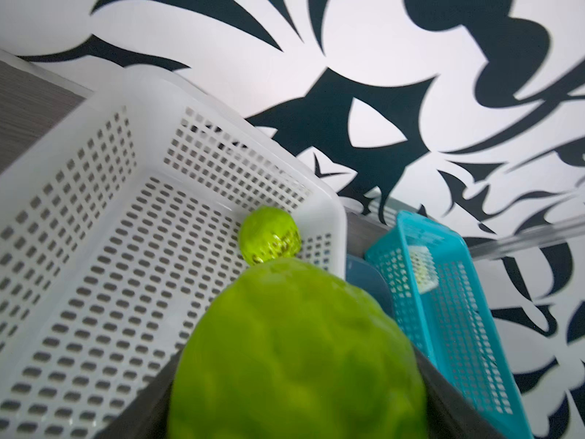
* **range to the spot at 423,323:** 0.339 m.
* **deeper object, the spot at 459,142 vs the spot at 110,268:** The spot at 459,142.
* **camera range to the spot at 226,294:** 0.076 m.
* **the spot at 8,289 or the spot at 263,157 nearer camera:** The spot at 8,289.
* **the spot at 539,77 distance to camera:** 0.298 m.
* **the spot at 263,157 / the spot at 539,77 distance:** 0.354 m.
